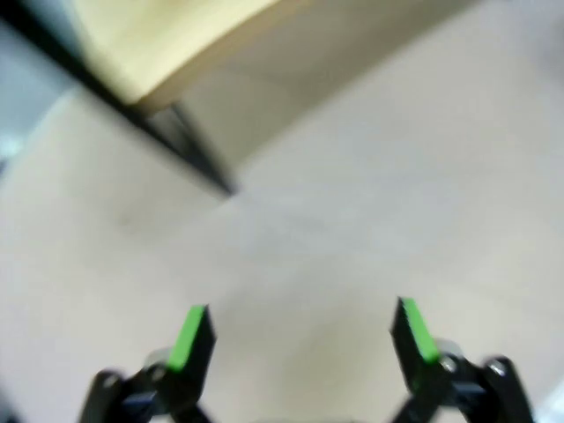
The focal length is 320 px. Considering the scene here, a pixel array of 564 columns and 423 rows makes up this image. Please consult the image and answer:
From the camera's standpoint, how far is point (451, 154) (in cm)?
29.0

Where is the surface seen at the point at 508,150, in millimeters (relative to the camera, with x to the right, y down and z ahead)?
(248, -88, 292)

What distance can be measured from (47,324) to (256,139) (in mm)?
301

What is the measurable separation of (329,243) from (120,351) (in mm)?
227

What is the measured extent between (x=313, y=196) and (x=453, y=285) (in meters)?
0.161

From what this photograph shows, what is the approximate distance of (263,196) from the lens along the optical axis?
282 mm

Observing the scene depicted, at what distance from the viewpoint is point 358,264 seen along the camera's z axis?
0.278 metres

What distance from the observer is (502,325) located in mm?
267

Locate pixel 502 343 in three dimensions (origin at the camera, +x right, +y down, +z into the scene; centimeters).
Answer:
(22.3, 12.0, 26.4)

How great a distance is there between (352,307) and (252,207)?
126 millimetres

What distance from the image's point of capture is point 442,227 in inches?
11.18

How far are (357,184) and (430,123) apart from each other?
106 millimetres

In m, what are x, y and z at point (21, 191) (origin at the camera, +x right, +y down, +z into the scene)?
(-0.319, -0.043, 0.283)

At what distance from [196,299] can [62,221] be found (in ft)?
0.569

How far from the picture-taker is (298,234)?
0.914 ft

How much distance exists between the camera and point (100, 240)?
276 mm

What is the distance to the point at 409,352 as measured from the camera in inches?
4.15

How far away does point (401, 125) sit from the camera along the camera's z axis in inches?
11.50
